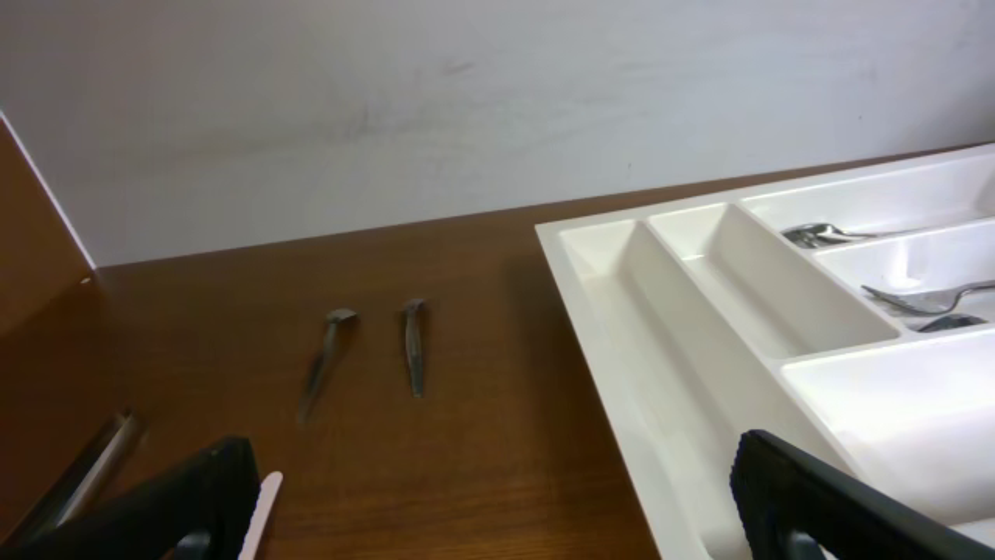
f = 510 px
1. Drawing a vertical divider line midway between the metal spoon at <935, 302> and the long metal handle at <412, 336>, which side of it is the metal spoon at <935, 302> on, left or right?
right
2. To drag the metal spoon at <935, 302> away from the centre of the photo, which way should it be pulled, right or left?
right
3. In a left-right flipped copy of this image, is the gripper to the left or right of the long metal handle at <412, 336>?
left
